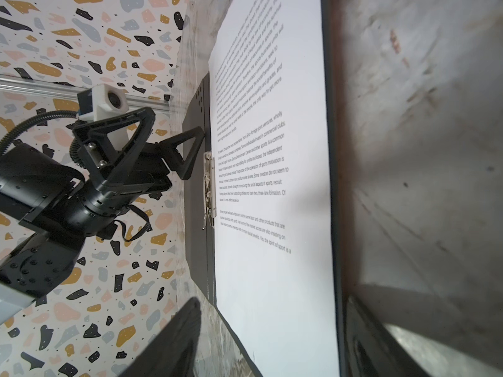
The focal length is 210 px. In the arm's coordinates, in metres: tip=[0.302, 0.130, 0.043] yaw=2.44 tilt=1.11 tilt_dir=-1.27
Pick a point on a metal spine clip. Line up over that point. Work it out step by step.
Metal spine clip: pixel (207, 188)
Going straight down, the gripper lands at: (319, 291)
Offset right in the image ≈ -0.216 m
Offset up in the image ≈ 0.054 m
Image right, in the arm's axes = (cos(yaw), sin(yaw)) = (cos(2.44), sin(2.44)) = (-0.764, 0.645)
Image up, in the arm's axes = (-sin(yaw), cos(yaw)) = (-0.645, -0.764)
Move = offset right × image right + offset up × image up = -0.216 × (-0.764, 0.645) + 0.054 × (-0.645, -0.764) = (0.130, -0.181) m
Target = tip + move = (0.302, 0.130) + (0.130, -0.181) = (0.432, -0.051) m
Length of the move = √(0.130² + (-0.181)²) = 0.223 m
Lined up to begin with (within 0.02 m)? 0.223 ≥ 0.02, so no
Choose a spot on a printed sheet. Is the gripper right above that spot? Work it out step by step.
Printed sheet: pixel (270, 156)
Going straight down, the gripper lands at: (319, 291)
Offset right in the image ≈ -0.044 m
Offset up in the image ≈ 0.072 m
Image right, in the arm's axes = (cos(yaw), sin(yaw)) = (cos(2.44), sin(2.44)) = (-0.764, 0.645)
Image up, in the arm's axes = (-sin(yaw), cos(yaw)) = (-0.645, -0.764)
Move = offset right × image right + offset up × image up = -0.044 × (-0.764, 0.645) + 0.072 × (-0.645, -0.764) = (-0.013, -0.083) m
Target = tip + move = (0.302, 0.130) + (-0.013, -0.083) = (0.289, 0.047) m
Length of the move = √((-0.013)² + (-0.083)²) = 0.084 m
Lined up (within 0.02 m)? 0.084 ≥ 0.02, so no
